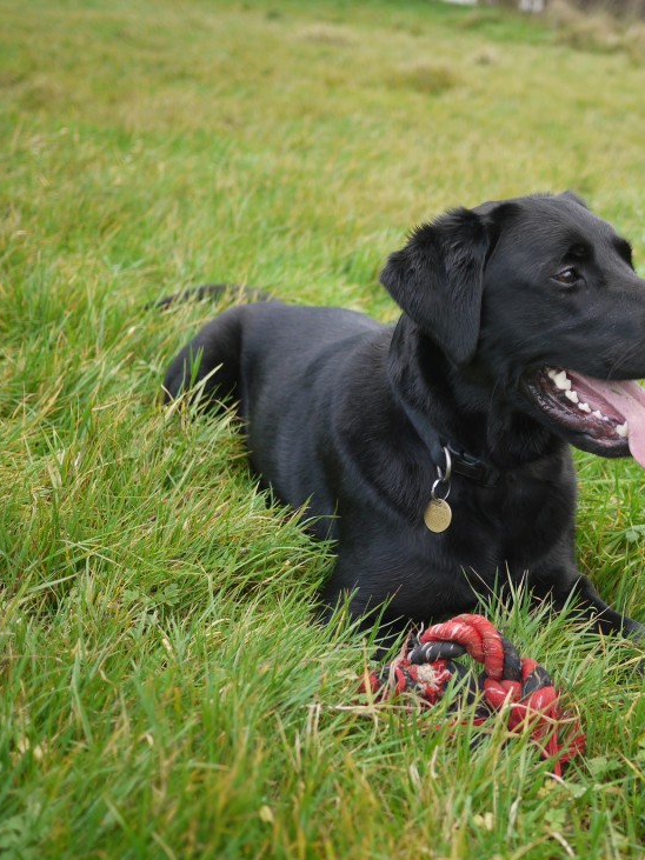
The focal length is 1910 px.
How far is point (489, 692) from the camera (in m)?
1.444
